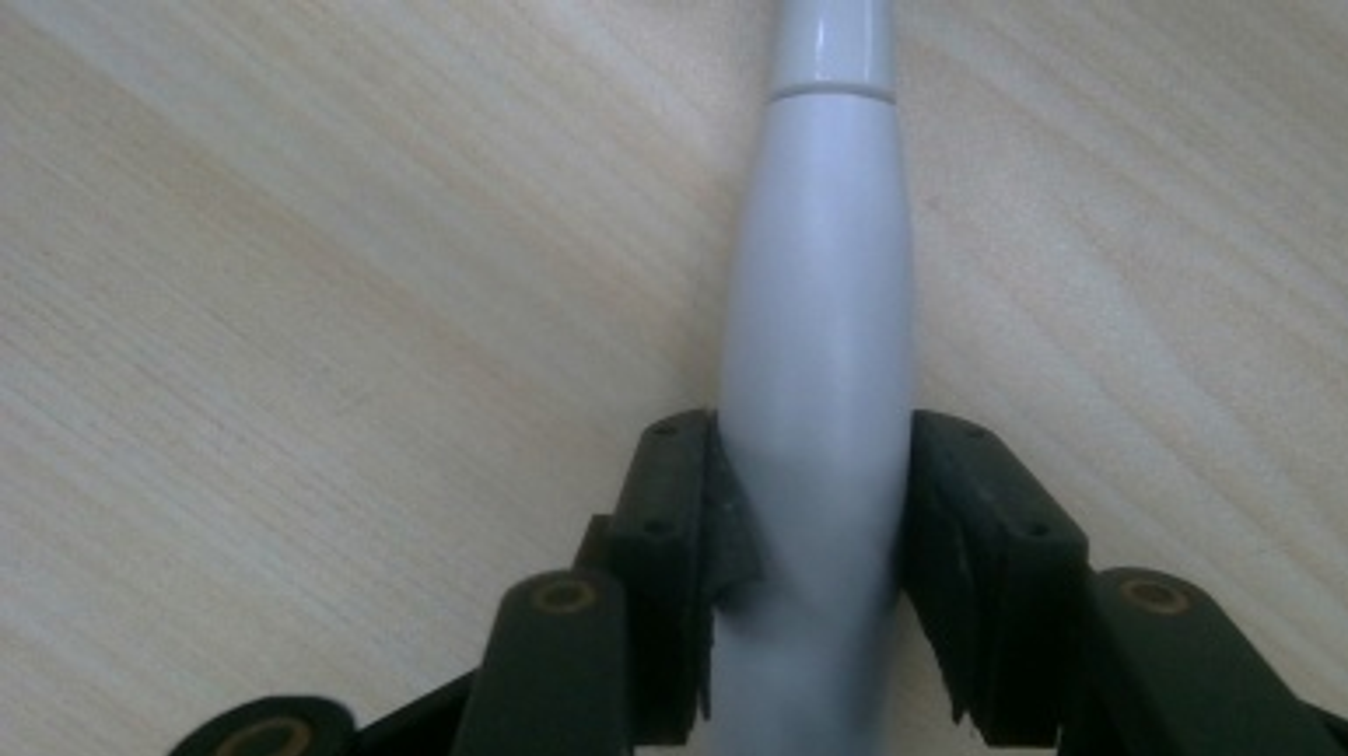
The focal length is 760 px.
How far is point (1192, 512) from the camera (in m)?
0.117
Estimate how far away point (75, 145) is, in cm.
11.3
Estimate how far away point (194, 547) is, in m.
0.122
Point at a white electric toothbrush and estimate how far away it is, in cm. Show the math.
Location: (817, 351)
Edges: (719, 417), (907, 423)
Size in the image = sqrt((907 - 719)**2 + (423 - 417)**2) = 188 px
True size ~ 2.1 cm
Depth = focal length * true size / size in the image = 760 * 2.1 / 188 = 8.5 cm
